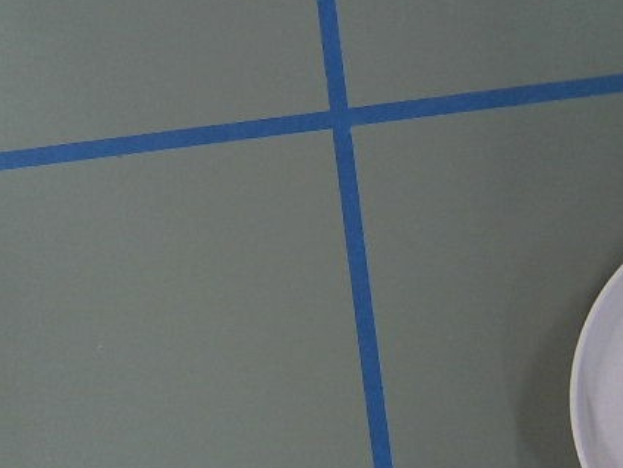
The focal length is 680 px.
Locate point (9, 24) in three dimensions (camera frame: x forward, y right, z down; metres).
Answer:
(0.383, -0.169, -0.118)

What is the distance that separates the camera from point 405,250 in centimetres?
37.4

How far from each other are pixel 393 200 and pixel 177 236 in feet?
0.394

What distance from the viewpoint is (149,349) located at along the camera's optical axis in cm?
36.8

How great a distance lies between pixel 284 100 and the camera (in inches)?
14.95

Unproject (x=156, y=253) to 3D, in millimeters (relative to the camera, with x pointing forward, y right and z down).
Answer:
(373, -85, 11)

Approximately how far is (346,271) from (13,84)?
0.698 feet

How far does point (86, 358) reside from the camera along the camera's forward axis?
1.207 ft

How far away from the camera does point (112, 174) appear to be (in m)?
0.376

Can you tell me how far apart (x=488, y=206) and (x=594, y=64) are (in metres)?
0.096

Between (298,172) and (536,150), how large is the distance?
0.129 metres

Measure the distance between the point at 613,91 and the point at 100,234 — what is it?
0.950 feet

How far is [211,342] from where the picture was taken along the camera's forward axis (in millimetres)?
369

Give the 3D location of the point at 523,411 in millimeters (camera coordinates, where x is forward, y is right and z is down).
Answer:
(367, 113, 95)

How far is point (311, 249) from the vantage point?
373 millimetres

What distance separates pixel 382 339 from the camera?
37.0 cm

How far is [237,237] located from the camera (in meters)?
0.374

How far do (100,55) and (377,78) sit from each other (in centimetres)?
15.4
